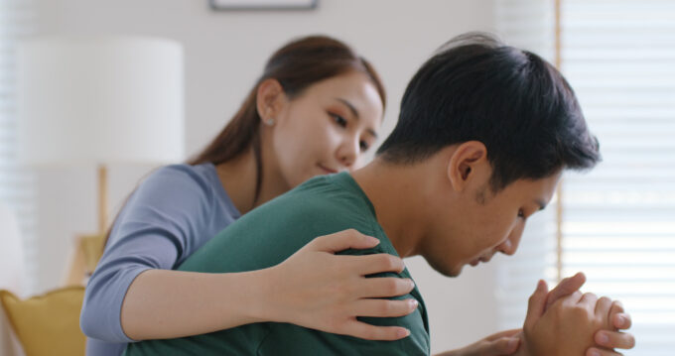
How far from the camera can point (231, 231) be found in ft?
3.28

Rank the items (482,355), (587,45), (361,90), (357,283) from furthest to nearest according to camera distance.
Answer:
(587,45), (361,90), (482,355), (357,283)

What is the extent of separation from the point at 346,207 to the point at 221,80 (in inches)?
82.3

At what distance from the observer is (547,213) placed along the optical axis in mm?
2793

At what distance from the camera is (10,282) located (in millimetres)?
1688

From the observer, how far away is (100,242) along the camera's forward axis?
223cm

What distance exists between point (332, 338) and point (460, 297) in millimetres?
2086

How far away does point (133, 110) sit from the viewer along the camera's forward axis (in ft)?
7.66

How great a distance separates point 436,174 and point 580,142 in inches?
8.7

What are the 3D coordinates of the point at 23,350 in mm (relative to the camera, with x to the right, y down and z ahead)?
(-715, 393, 1670)

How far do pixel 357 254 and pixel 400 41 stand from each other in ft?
6.97

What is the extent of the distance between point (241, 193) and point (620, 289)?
5.72 ft

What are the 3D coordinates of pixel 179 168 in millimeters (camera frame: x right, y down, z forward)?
(-325, -20, 1504)

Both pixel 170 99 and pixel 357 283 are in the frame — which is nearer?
pixel 357 283

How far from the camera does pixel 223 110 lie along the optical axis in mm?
2908

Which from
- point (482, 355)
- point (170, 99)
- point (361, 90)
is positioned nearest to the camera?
point (482, 355)

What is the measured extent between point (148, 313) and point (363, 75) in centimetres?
92

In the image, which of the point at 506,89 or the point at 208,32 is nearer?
the point at 506,89

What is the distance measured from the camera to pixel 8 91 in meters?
2.93

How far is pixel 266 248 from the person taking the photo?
0.93m

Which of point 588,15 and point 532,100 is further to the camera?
point 588,15

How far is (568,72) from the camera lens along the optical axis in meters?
2.85

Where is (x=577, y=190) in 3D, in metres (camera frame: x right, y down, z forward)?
(0.92, 0.05, 2.81)
